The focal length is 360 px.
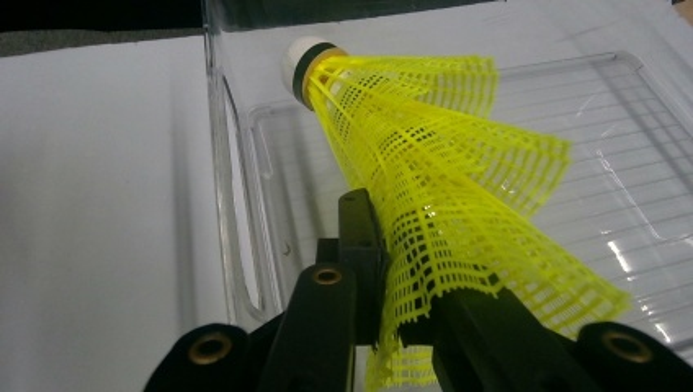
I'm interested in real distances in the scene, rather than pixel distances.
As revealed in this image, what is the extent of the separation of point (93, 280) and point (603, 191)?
0.250 m

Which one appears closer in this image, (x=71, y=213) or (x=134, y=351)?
(x=134, y=351)

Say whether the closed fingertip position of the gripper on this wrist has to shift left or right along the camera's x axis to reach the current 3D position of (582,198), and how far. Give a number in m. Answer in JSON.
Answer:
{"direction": "right", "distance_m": 0.114}

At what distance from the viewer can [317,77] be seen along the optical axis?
0.130 meters

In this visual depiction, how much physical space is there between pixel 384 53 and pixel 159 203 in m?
0.157

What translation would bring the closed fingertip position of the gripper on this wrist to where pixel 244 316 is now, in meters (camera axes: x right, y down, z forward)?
(-0.051, 0.044, 0.036)

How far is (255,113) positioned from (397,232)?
14.0cm

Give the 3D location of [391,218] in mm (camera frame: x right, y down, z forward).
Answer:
(11, 5, 83)

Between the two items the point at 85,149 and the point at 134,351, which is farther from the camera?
the point at 85,149

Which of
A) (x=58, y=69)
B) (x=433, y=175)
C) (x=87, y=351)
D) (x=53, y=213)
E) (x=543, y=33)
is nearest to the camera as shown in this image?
(x=433, y=175)

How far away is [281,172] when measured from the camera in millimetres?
180

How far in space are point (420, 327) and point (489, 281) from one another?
0.016m

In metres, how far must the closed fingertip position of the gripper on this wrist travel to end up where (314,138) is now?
0.090

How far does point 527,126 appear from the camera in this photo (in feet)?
0.669

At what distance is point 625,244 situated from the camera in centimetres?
17.3

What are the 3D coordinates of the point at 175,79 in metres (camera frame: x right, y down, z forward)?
(-0.097, -0.067, 0.203)

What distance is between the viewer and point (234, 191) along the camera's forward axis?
174 millimetres

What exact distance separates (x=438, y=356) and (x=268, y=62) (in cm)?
19.3

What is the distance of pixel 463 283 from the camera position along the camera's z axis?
0.068 meters

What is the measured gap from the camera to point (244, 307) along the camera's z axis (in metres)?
0.150

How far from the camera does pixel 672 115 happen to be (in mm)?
216

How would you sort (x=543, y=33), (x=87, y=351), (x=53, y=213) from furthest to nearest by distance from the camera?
(x=543, y=33) → (x=53, y=213) → (x=87, y=351)

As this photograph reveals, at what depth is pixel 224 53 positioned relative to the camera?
21.4 cm

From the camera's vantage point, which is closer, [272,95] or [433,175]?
[433,175]

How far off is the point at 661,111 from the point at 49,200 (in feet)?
1.118

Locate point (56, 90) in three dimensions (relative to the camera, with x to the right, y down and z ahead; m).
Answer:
(-0.159, -0.058, 0.193)

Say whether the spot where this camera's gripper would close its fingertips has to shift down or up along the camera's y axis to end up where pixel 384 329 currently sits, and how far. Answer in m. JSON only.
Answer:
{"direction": "down", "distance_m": 0.022}
